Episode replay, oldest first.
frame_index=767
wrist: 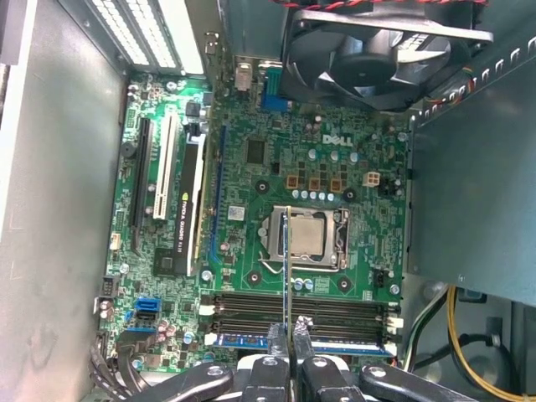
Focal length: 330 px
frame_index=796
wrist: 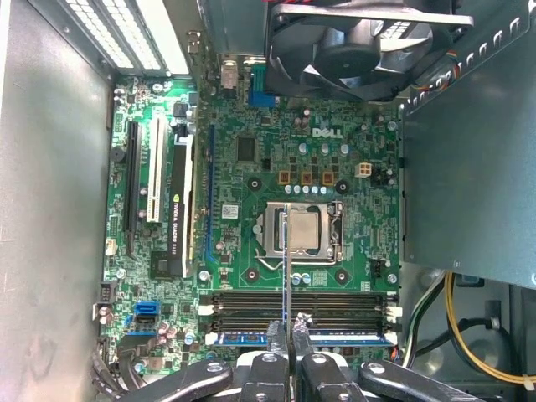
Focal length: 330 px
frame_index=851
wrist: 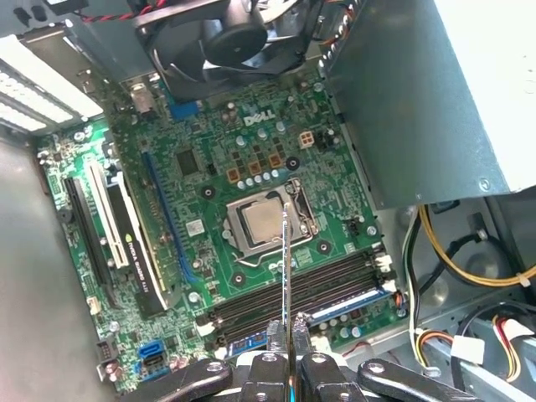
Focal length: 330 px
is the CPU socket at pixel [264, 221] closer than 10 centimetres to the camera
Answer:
Nope
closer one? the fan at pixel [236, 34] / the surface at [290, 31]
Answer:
The fan at pixel [236, 34]
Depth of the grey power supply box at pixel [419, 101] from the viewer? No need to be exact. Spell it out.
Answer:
Eighteen centimetres
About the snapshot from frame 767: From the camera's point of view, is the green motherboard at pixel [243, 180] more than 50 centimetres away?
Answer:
Nope
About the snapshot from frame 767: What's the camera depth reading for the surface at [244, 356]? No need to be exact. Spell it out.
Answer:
Twenty-six centimetres
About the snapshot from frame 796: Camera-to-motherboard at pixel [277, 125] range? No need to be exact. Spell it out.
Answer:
Twenty-eight centimetres
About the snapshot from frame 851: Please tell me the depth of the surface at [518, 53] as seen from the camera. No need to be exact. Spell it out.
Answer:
Fifteen centimetres
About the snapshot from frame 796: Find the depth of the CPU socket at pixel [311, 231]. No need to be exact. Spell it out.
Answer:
Twenty-seven centimetres
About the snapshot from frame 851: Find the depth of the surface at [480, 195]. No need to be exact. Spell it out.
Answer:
Sixteen centimetres
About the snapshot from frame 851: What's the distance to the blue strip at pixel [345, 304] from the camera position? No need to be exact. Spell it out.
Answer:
Twenty-five centimetres
